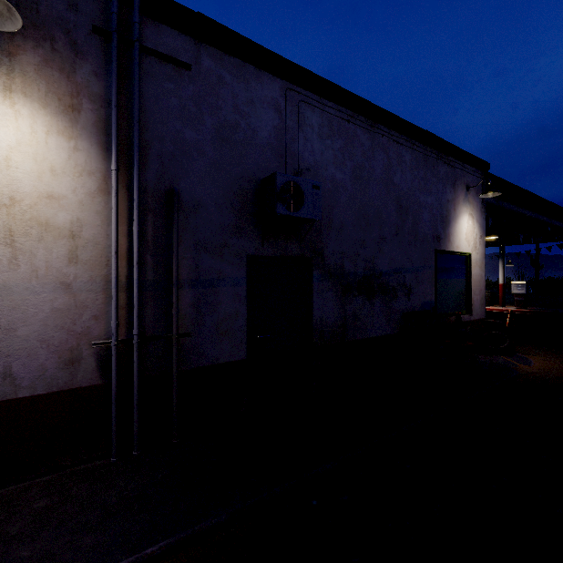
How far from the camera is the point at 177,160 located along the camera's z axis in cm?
343

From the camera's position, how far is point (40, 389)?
9.07ft

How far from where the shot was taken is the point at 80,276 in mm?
2926

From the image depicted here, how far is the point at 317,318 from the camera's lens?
467cm

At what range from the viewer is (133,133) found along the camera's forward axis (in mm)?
3174

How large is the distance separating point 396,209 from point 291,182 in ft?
9.50

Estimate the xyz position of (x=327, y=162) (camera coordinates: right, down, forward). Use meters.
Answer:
(0.76, -1.96, 4.76)

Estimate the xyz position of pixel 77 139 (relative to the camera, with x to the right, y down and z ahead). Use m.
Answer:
(-2.03, -1.42, 2.90)

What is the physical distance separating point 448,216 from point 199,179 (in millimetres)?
6041

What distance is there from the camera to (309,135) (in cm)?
454

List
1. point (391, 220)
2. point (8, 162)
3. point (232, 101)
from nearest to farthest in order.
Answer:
1. point (8, 162)
2. point (232, 101)
3. point (391, 220)

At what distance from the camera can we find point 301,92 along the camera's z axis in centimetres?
446

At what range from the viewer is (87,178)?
9.66 ft

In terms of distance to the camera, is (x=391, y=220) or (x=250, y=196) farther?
(x=391, y=220)

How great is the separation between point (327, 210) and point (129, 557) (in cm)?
447

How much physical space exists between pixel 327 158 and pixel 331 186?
0.44m

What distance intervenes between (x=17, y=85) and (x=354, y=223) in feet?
14.8

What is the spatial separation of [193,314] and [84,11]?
3321mm

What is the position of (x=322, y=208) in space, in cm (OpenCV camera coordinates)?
(67, -120, 472)

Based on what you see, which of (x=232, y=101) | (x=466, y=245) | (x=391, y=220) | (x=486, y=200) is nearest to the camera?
(x=232, y=101)

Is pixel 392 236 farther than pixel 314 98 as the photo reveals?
Yes

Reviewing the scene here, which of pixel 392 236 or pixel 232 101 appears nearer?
pixel 232 101

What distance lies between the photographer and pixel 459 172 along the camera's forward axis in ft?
23.7
